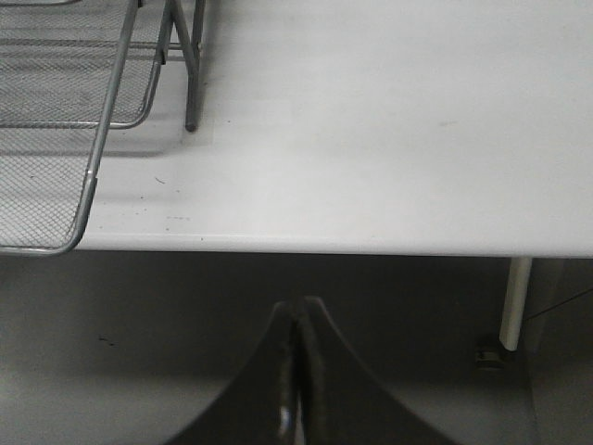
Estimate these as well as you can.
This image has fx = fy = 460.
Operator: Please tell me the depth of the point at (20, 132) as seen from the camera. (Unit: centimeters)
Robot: around 44.7 centimeters
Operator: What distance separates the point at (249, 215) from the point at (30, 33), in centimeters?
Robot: around 31.5 centimeters
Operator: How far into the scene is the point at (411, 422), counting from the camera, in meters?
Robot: around 0.063 meters
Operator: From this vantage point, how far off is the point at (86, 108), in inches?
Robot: around 17.0 inches
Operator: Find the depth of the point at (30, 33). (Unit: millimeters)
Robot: around 484 millimeters
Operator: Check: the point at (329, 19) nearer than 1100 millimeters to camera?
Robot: yes
